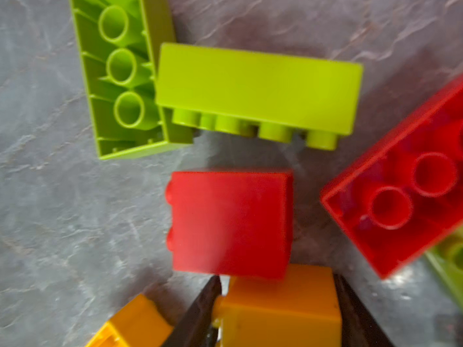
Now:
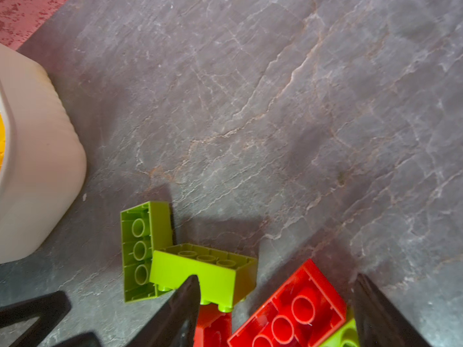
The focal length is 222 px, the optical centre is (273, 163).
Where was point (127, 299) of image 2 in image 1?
[103, 153]
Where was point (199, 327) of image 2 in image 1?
[273, 176]
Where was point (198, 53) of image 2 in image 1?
out of view
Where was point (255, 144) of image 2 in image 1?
out of view
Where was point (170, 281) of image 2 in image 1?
[202, 98]
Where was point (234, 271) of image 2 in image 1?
[359, 67]
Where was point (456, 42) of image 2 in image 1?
out of view
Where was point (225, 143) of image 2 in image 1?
out of view
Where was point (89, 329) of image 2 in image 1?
[31, 219]
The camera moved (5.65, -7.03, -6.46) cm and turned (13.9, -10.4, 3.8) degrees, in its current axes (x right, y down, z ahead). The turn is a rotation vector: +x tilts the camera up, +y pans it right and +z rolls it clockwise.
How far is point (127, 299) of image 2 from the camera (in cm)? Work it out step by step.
Match in image 1: (103, 153)
Lens distortion: small, but non-square pixels can throw off triangulation
Depth by eye ≈ 16.1 cm
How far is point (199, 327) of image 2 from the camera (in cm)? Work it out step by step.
Match in image 1: (273, 176)
Lens distortion: small, but non-square pixels can throw off triangulation
Depth by eye ≈ 12.9 cm
